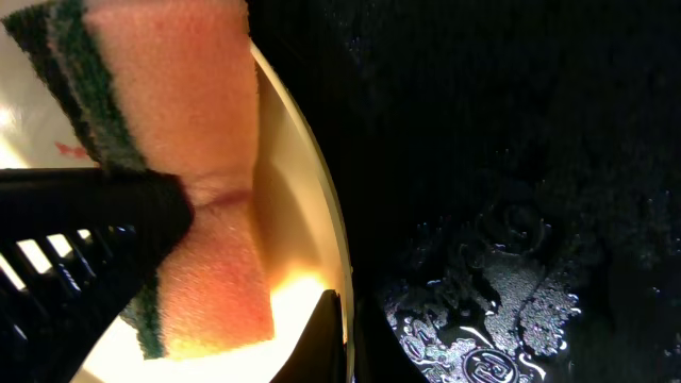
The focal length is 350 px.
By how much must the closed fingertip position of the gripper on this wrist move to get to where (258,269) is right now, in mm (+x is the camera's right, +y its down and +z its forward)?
(-20, -14, -5)

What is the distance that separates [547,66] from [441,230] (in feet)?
0.147

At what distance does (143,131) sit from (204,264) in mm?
34

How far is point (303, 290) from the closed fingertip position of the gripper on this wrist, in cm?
1.4

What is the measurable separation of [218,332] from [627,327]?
0.099 meters

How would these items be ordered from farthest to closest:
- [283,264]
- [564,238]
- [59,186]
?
1. [283,264]
2. [564,238]
3. [59,186]

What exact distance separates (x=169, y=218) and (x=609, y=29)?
10.1 centimetres

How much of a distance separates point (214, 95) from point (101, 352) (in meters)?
0.132

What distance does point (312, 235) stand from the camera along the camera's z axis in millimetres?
99

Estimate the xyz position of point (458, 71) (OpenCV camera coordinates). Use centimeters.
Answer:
(2.8, -2.8, 8.0)

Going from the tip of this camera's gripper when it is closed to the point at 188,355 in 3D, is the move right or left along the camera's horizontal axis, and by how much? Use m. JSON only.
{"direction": "left", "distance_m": 0.039}

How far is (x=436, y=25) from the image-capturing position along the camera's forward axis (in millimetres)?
79

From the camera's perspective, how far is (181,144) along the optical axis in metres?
0.077

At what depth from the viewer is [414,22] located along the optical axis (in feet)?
0.265

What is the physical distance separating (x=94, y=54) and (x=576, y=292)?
0.391 feet

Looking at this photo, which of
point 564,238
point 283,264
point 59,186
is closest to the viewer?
point 59,186

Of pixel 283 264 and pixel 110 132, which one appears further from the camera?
pixel 283 264

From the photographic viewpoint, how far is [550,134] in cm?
7.7

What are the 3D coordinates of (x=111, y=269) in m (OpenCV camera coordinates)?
(-0.046, 0.016, 0.070)

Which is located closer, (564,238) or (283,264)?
(564,238)

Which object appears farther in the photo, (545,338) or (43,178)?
(545,338)

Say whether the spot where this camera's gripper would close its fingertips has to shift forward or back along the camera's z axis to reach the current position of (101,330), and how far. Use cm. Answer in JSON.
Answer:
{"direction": "back", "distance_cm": 2.4}

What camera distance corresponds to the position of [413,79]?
84mm

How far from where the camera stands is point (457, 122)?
0.272 ft

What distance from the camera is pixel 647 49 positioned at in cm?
6.8

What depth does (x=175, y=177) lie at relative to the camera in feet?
0.263

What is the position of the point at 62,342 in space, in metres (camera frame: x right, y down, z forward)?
(-0.053, 0.029, 0.066)
